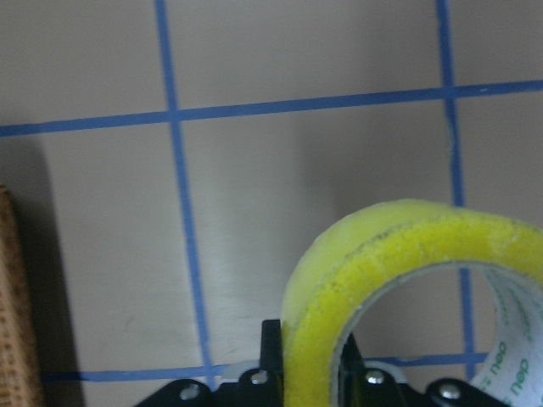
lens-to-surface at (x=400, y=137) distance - 0.339 metres
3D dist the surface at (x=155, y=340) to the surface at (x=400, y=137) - 0.293 metres
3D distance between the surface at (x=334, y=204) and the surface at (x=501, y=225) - 0.238 metres
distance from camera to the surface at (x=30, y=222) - 0.368 metres
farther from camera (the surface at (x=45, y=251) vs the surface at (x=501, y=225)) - the surface at (x=45, y=251)
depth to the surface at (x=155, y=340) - 0.374 metres
